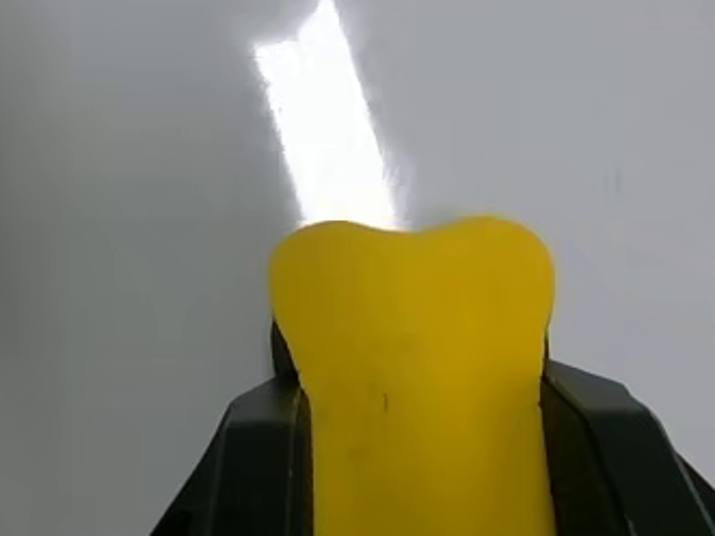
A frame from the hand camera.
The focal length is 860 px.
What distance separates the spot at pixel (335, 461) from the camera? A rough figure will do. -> 3 inches
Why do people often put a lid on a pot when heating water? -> A lid traps heat and steam, so the water boils faster.
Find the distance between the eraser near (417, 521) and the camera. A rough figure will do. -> 3 inches
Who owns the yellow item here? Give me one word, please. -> Unknown
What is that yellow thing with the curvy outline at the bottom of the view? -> It looks like a yellow eraser, probably one for a whiteboard.
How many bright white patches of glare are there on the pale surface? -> Just one
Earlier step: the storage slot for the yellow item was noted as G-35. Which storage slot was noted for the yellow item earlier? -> The storage slot noted was G-35.
